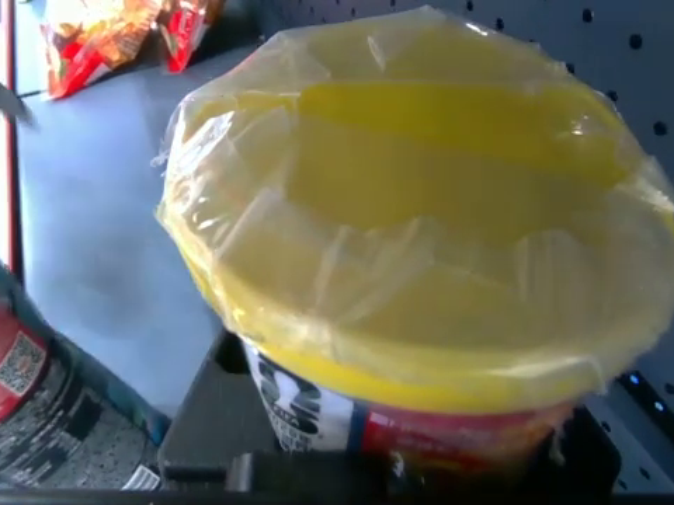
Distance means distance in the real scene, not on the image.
The segment joining point (664, 452) and point (134, 135) has a length of eighteen inches.
The nearer to the camera, of point (69, 62) and point (664, 452), is point (664, 452).
Between point (127, 260) and point (122, 117), the object deeper in the scene is point (122, 117).
In this image, the depth of point (163, 48) is roughly twenty inches.
The distance of point (38, 344) from point (69, 62) is about eighteen inches.
Of point (38, 344) and point (134, 135), the camera is closer to point (38, 344).
The vector from point (163, 48) to point (122, 117) has a length of four inches.
